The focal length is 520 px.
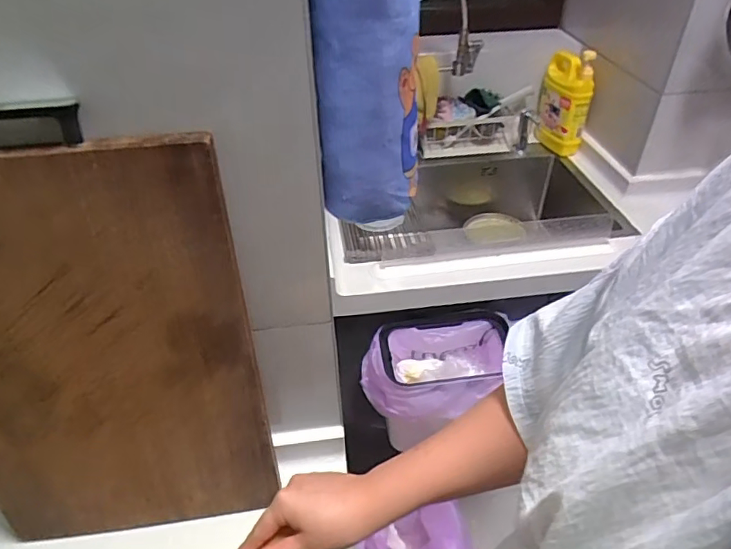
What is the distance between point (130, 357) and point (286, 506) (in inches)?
7.75

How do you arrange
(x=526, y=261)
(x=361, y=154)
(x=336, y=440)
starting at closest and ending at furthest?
(x=361, y=154)
(x=336, y=440)
(x=526, y=261)

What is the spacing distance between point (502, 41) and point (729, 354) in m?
1.33

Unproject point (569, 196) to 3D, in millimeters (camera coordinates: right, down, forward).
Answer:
(514, -196, 1301)

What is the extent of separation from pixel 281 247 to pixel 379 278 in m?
0.26

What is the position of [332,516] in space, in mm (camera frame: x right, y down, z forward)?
(-30, 216, 463)

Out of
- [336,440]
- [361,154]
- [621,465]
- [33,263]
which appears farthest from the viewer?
[336,440]

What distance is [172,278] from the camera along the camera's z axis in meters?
0.44

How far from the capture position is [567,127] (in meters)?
1.21

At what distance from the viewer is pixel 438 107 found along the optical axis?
1.24 meters

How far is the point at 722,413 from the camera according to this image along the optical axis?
19.1cm

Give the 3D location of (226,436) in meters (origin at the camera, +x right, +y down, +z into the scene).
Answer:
(-0.148, 0.172, 0.550)

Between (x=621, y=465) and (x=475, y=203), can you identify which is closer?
(x=621, y=465)

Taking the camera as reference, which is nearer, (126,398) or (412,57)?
(412,57)

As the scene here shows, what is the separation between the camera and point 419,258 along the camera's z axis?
39.18 inches

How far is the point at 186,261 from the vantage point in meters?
0.43

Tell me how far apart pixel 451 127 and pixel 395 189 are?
31.34 inches

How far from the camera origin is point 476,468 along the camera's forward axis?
0.44 meters

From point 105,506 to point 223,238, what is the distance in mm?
366

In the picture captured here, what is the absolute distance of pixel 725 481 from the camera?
0.631ft

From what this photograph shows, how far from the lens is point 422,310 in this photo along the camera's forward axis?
97.6cm

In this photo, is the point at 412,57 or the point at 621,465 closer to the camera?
the point at 621,465

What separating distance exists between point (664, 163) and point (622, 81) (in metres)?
0.23
